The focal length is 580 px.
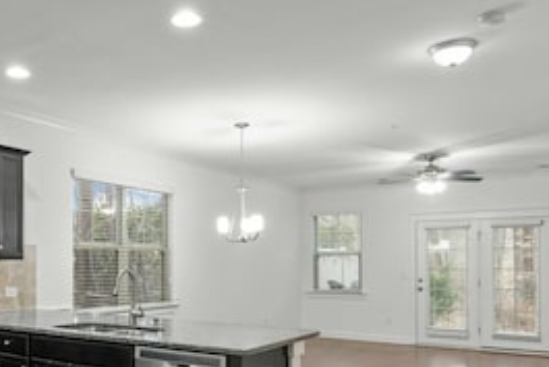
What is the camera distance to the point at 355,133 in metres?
6.69

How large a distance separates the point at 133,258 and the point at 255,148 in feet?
6.48

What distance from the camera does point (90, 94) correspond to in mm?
4843

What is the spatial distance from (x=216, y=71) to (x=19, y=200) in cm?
203

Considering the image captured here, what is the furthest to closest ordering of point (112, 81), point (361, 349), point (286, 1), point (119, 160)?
point (361, 349) > point (119, 160) > point (112, 81) > point (286, 1)

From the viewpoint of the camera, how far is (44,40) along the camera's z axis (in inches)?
146

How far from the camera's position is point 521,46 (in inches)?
174

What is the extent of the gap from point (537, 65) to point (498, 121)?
165 cm

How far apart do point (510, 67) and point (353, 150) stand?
2.84 metres

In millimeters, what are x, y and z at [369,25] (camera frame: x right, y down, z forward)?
(526, -919, 3874)

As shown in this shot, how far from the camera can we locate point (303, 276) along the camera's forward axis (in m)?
10.9

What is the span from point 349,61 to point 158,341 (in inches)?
96.1

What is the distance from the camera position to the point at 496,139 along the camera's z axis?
7.26m

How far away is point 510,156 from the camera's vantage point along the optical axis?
325 inches

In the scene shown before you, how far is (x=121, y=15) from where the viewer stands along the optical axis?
3452 millimetres

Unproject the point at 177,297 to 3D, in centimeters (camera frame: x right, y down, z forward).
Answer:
(-128, 149, 729)

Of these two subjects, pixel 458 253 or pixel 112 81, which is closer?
pixel 112 81

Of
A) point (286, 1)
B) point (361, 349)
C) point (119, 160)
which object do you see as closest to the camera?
point (286, 1)

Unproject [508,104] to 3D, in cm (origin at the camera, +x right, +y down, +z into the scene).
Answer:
(201, -64, 587)

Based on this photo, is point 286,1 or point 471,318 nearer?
point 286,1

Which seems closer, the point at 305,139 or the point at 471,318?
the point at 305,139

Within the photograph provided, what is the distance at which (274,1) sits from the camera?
342 cm

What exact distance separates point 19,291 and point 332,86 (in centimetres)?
331
